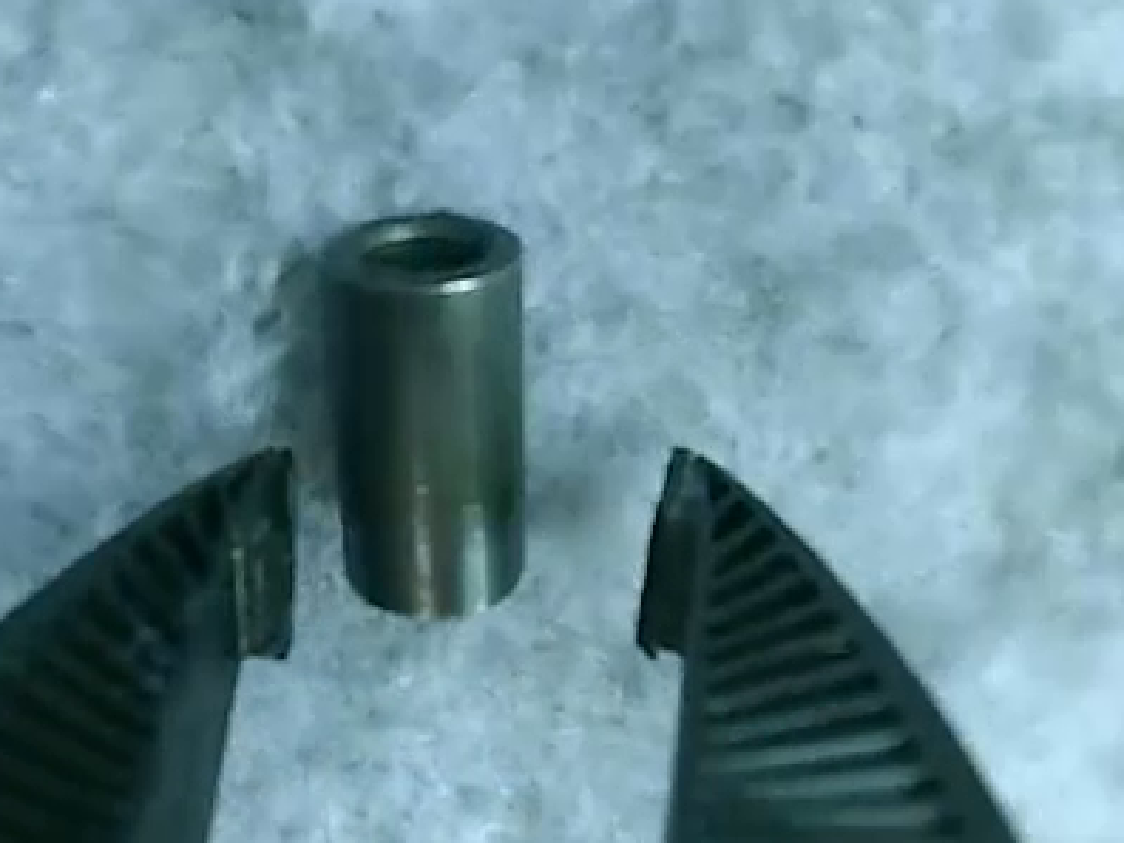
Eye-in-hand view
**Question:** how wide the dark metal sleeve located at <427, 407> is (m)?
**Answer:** About 0.018 metres.

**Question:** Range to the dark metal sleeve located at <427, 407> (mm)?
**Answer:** About 110 millimetres.

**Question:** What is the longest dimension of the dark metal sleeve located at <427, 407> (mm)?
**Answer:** About 39 millimetres.

